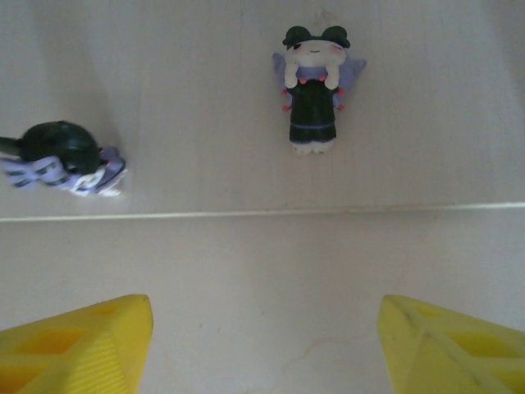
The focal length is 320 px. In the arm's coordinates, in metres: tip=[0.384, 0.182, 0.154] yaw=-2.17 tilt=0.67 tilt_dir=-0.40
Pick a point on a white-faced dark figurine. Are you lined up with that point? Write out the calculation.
White-faced dark figurine: at (316, 70)
Spot straight below the gripper: (294, 280)
Error right in the image ≈ 0.018 m
Error up in the image ≈ 0.098 m
Image right, in the arm's axes = (cos(yaw), sin(yaw)) = (cos(-2.17), sin(-2.17)) = (-0.564, -0.826)
Image up, in the arm's axes = (-sin(yaw), cos(yaw)) = (0.826, -0.564)
Move = error right * image right + error up * image up = 0.018 * (-0.564, -0.826) + 0.098 * (0.826, -0.564) = (0.071, -0.070) m
New position = tip + move = (0.384, 0.182) + (0.071, -0.070) = (0.455, 0.112) m
Length of the move = sqrt(0.071^2 + (-0.070)^2) = 0.100 m
Lined up (within 0.02 m)? 0.100 >= 0.02, so no
